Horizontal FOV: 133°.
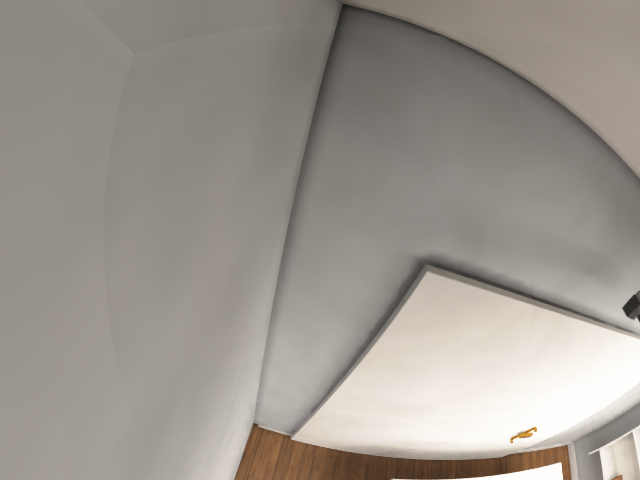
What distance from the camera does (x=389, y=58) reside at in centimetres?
41.9

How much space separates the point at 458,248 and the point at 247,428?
5.509ft

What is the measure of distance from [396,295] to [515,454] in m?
3.416

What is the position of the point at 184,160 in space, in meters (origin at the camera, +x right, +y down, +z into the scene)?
(-0.081, -0.047, 0.146)

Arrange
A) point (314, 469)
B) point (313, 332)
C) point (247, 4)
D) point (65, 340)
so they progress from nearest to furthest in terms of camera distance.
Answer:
point (65, 340), point (247, 4), point (313, 332), point (314, 469)

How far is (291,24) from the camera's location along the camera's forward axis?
0.213m

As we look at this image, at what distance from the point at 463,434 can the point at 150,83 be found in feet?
6.946

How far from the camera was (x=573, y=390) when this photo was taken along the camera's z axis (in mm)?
893

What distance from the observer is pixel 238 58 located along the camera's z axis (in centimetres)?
15.6

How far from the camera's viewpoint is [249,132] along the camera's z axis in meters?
0.233

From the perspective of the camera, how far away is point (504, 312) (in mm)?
644

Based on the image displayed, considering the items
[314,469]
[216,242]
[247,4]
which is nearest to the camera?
[247,4]

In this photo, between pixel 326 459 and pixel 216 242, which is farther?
pixel 326 459

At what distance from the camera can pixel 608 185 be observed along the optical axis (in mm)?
415

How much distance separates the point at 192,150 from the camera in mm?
151

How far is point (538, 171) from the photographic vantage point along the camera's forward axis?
46.6cm

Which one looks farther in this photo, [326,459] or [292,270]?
[326,459]

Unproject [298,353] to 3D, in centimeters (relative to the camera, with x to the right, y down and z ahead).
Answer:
(-8.7, 46.1, 105.1)

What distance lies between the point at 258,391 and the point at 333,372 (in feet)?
2.073

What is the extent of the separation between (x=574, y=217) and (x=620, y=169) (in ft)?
0.653

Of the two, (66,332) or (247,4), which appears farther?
(247,4)

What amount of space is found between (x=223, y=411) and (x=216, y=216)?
49.6 cm

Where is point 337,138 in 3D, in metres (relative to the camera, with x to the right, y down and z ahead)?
(0.036, -0.207, 0.534)
